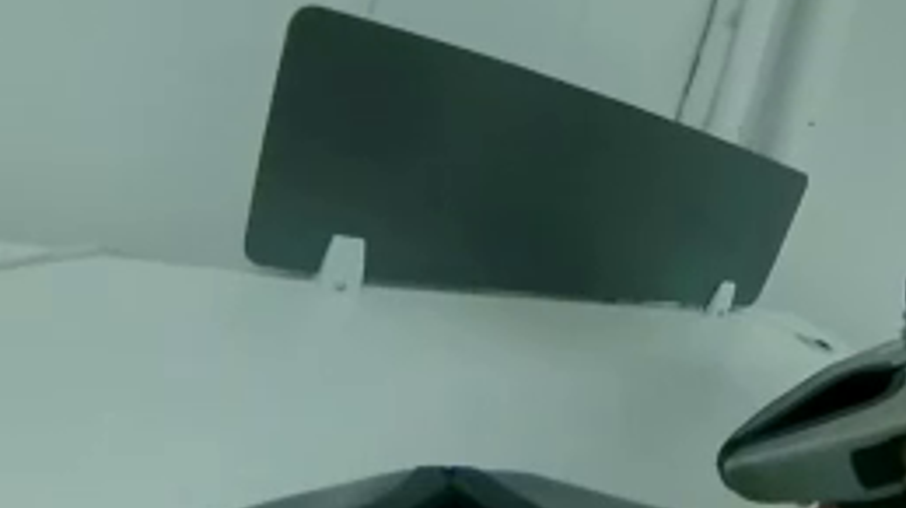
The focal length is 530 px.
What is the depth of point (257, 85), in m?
0.523
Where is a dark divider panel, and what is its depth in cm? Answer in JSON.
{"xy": [515, 173], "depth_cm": 53.9}
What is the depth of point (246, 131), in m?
0.535
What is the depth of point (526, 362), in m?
0.478
